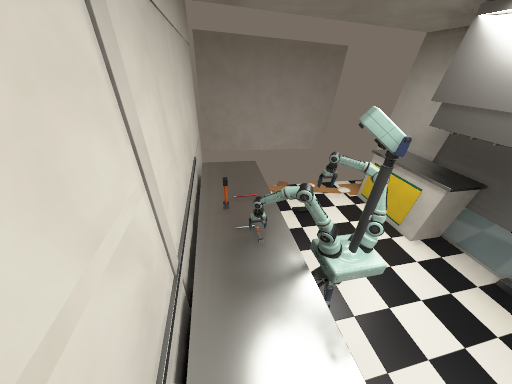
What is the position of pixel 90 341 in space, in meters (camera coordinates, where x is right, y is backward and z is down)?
(-0.270, -0.300, 0.244)

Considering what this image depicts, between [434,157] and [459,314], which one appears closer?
[459,314]

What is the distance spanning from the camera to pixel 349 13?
6.992ft

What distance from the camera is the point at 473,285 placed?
207.7 centimetres

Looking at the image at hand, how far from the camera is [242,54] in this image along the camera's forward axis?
3984 mm

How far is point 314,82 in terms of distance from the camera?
15.079ft

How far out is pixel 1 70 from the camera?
19.9 centimetres

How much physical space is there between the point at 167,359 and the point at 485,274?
3.471 meters

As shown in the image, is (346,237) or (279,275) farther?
(346,237)

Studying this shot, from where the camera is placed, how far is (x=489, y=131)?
161.0 cm

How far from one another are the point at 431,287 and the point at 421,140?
2.155 meters

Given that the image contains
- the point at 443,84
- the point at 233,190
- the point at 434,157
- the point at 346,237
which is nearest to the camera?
the point at 346,237

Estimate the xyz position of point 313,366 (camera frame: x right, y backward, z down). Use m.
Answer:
(0.228, -0.728, 0.691)

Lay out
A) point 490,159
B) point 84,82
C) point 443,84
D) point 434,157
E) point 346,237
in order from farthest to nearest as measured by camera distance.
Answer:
point 434,157 → point 490,159 → point 443,84 → point 346,237 → point 84,82

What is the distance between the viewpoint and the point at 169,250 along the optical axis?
753 mm

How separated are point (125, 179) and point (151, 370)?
545 mm

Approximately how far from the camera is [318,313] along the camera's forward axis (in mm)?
891

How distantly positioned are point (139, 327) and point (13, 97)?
1.722ft

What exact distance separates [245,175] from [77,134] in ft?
5.666

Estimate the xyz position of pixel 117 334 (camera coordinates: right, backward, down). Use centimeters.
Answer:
(-28.2, -37.5, 29.0)

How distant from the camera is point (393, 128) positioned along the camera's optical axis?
2.572 feet

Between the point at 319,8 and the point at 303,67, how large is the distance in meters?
2.539
